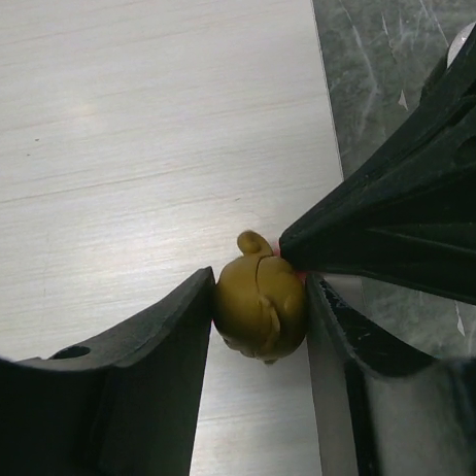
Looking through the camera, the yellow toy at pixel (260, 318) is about 12.5 cm away.
